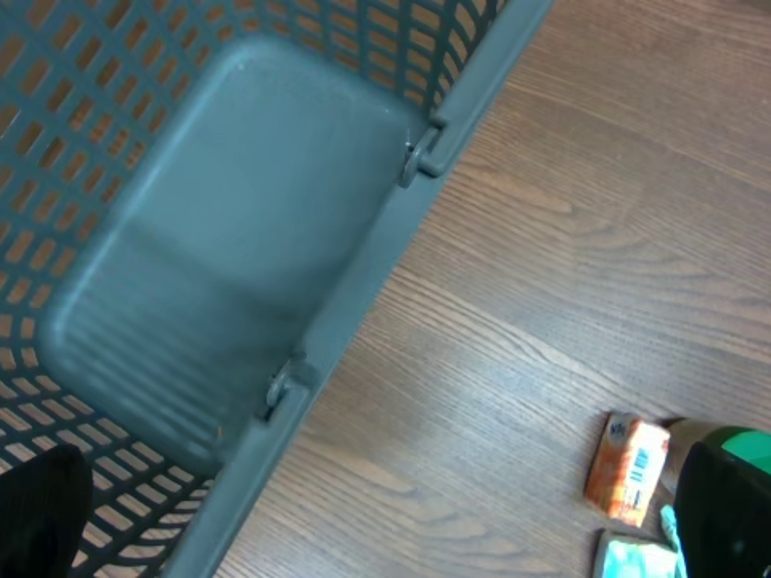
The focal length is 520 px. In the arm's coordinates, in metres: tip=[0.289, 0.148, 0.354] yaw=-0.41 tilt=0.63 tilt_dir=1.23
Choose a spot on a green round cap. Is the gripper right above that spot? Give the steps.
Green round cap: pixel (757, 447)
Going straight down, the gripper lands at: (386, 403)
Offset right in the picture ≈ 0.253 m
Offset up in the picture ≈ -0.023 m
Picture right, in the arm's axes = (cos(yaw), sin(yaw)) = (cos(-0.41), sin(-0.41)) = (0.917, -0.399)
Picture up, in the arm's axes = (-sin(yaw), cos(yaw)) = (0.399, 0.917)
Move = offset right × picture right + offset up × picture up = 0.253 × (0.917, -0.399) + (-0.023) × (0.399, 0.917) = (0.223, -0.122) m
Target = tip + move = (0.289, 0.148) + (0.223, -0.122) = (0.512, 0.026) m
Length of the move = √(0.223² + (-0.122)²) = 0.254 m
Lined up (within 0.02 m)? 0.254 ≥ 0.02, so no
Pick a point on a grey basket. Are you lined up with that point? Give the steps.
Grey basket: pixel (150, 169)
Going straight down, the gripper lands at: (386, 403)
Offset right in the picture ≈ -0.211 m
Offset up in the picture ≈ 0.202 m
Picture right, in the arm's axes = (cos(yaw), sin(yaw)) = (cos(-0.41), sin(-0.41)) = (0.917, -0.399)
Picture up, in the arm's axes = (-sin(yaw), cos(yaw)) = (0.399, 0.917)
Move = offset right × picture right + offset up × picture up = -0.211 × (0.917, -0.399) + 0.202 × (0.399, 0.917) = (-0.113, 0.269) m
Target = tip + move = (0.289, 0.148) + (-0.113, 0.269) = (0.176, 0.417) m
Length of the move = √((-0.113)² + 0.269²) = 0.292 m
Lined up (within 0.02 m)? 0.292 ≥ 0.02, so no
